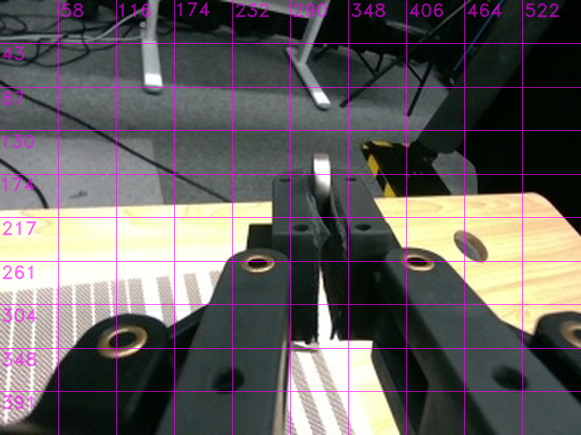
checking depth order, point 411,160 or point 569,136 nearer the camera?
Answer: Point 569,136
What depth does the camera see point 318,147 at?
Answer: Approximately 5.5 ft
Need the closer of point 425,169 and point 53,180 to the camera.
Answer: Point 53,180
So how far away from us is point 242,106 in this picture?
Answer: Approximately 5.5 ft
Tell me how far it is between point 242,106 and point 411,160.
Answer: Approximately 2.5 ft
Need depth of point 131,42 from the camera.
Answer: Approximately 5.7 ft
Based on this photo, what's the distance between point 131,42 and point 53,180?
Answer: Approximately 2.9 ft
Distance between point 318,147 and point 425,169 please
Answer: Approximately 1.6 ft
